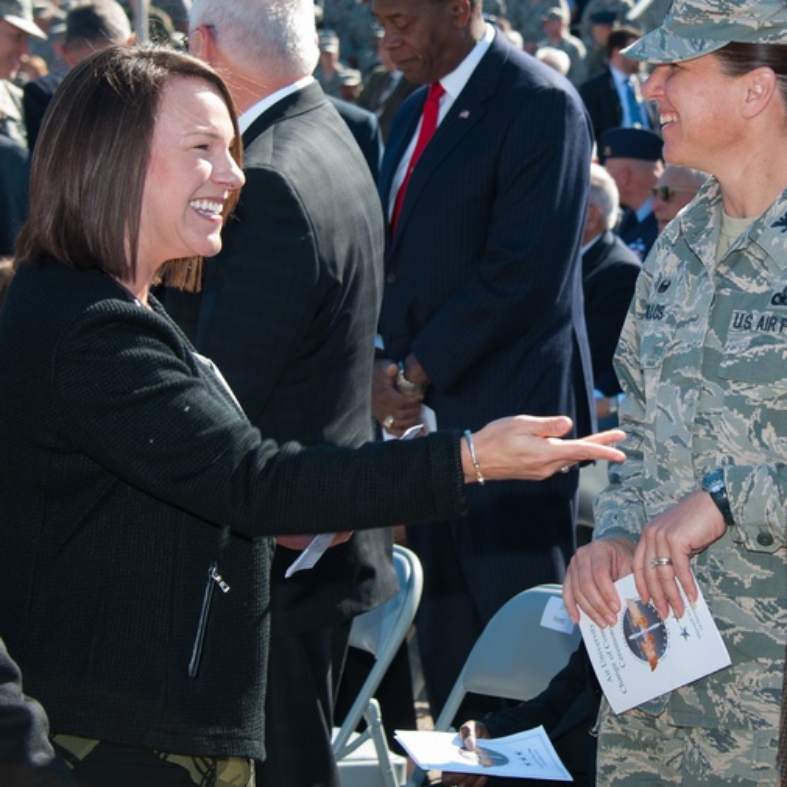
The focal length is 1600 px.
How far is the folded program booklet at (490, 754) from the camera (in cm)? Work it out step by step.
Endpoints: (401, 746), (557, 755)
True size ≈ 30.7 cm
Size in the image = √((557 − 401)² + (755 − 746)²) = 156 px
Depth = focal length × true size ÷ size in the image = 1600 × 30.7 ÷ 156 = 314.9 cm
